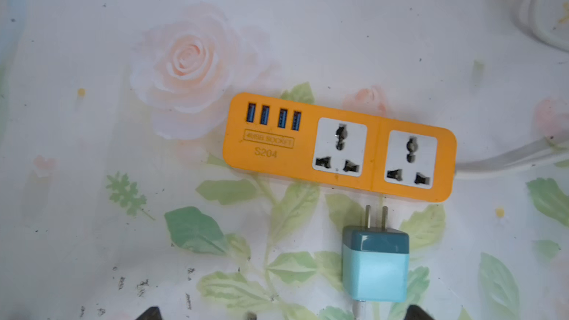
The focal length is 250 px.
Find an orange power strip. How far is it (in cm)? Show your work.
Pixel: (289, 139)
Edge pixels: (226, 128), (454, 168)
Size in pixels = sqrt((454 - 226)^2 + (168 - 128)^2) = 231 px
Real size: about 15.9 cm
Depth = focal length * real size / size in pixels = 250 * 15.9 / 231 = 17.2 cm
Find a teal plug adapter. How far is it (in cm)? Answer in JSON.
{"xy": [375, 248], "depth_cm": 16.9}
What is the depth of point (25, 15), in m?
0.200
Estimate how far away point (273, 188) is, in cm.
19.6
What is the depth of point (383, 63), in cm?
20.7
